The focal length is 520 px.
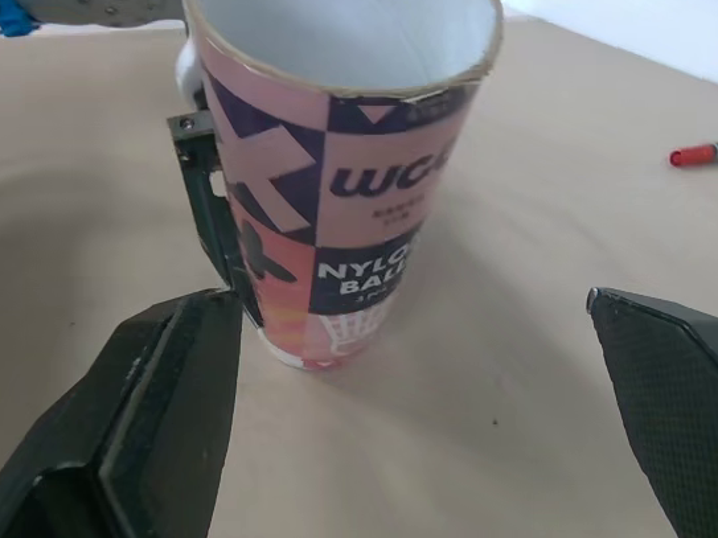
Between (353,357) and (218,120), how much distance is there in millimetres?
133

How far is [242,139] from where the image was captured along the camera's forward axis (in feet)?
0.389

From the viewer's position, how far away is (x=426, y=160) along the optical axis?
124 millimetres

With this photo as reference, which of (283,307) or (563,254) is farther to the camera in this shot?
(563,254)

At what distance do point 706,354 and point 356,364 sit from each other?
0.168 m

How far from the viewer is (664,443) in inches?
3.09

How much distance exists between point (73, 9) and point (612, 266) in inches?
12.54

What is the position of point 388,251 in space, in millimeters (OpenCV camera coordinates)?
(9, -5, 151)

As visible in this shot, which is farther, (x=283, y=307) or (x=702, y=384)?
(x=283, y=307)

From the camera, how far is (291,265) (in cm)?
15.2

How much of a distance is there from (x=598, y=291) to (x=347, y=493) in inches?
4.83

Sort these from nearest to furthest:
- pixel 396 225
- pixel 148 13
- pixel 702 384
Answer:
pixel 702 384, pixel 396 225, pixel 148 13

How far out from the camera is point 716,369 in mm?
67

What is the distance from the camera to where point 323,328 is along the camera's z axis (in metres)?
0.179

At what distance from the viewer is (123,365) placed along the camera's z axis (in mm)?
66

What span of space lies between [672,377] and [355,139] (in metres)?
0.073

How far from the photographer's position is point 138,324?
0.247 ft

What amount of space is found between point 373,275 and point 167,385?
3.88 inches

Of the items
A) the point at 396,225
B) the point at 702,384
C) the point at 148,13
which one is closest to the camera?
the point at 702,384

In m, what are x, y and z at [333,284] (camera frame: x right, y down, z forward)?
(-0.008, 0.005, 0.157)

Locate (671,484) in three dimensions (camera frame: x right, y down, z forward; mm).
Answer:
(47, 32, 76)

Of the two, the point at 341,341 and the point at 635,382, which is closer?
the point at 635,382

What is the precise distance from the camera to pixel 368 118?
10.5 centimetres
